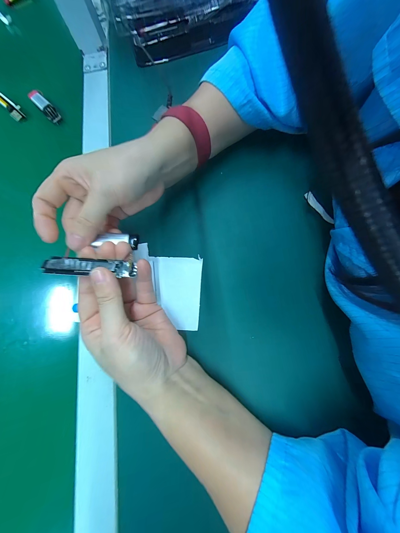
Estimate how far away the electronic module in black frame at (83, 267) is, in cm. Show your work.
Opposite edges: (42, 264), (137, 271)
Actual size ≈ 7.7 cm
Size in pixels = √((137 − 42)² + (271 − 264)²) = 95 px
Focal length ≈ 200 px
Distance from the camera = focal length × actual size ÷ size in pixels = 200 × 7.7 ÷ 95 = 16.2 cm
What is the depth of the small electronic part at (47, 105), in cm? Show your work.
Opposite edges: (31, 91), (60, 122)
Actual size ≈ 6.6 cm
Size in pixels = √((60 − 31)² + (122 − 91)²) = 42 px
Distance from the camera = focal length × actual size ÷ size in pixels = 200 × 6.6 ÷ 42 = 31.4 cm
